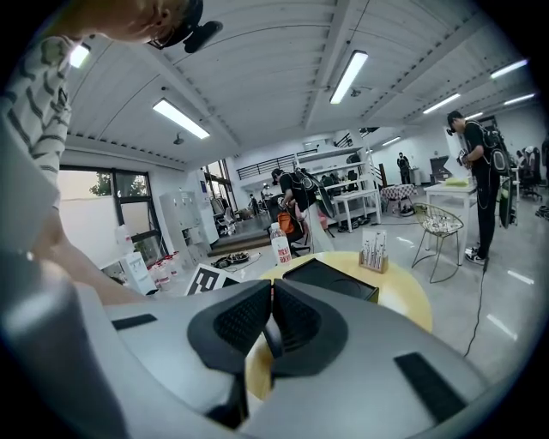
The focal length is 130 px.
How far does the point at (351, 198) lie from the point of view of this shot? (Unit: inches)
94.1 inches.
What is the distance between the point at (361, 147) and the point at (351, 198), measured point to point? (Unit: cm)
About 168.1 centimeters, straight-line.
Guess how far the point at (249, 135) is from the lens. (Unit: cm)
Maybe 319.1 centimeters.
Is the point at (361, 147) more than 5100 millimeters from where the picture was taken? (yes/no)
No.
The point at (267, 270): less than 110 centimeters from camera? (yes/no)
No.
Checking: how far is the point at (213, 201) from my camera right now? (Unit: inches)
Around 181.5 inches.
